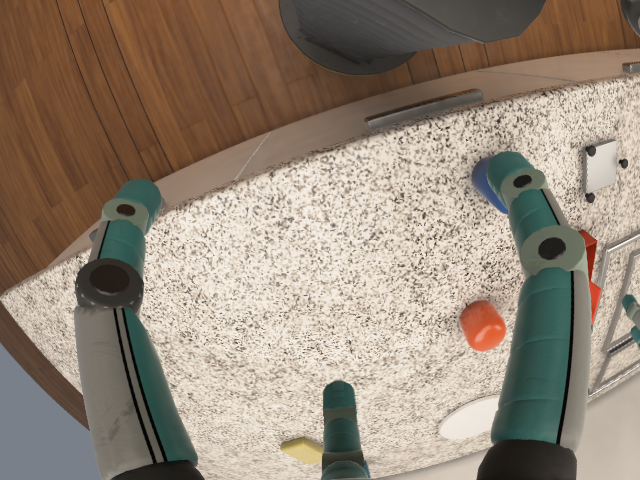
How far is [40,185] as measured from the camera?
1.425m

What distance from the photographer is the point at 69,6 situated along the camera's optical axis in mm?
978

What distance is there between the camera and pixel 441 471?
3.451 feet

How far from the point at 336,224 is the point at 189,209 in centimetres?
25.5

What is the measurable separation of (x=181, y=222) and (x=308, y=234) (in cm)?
22.7

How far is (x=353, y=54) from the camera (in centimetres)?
89.3

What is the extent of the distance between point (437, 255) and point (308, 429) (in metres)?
0.670

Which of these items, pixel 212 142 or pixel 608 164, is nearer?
pixel 608 164

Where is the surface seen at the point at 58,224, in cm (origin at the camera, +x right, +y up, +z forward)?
(-159.4, 9.4, 155.1)

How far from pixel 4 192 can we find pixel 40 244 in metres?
0.451

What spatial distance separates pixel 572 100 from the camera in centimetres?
43.3

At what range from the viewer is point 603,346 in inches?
30.35

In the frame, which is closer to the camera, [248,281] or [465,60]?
[248,281]

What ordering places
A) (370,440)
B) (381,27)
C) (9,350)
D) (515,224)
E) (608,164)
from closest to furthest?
(515,224) → (381,27) → (608,164) → (370,440) → (9,350)

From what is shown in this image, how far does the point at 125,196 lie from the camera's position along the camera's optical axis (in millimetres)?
97

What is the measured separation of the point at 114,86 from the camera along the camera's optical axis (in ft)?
3.988

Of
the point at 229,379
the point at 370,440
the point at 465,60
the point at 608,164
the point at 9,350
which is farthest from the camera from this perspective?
the point at 9,350

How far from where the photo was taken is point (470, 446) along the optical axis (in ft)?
3.345

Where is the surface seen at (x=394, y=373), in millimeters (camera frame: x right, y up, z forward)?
(184, -329, 748)

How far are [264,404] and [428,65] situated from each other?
1.413 meters

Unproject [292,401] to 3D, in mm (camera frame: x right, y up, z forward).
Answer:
(-73, -431, 800)

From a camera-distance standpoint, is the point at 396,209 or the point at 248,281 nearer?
the point at 396,209

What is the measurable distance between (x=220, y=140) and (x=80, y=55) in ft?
2.929
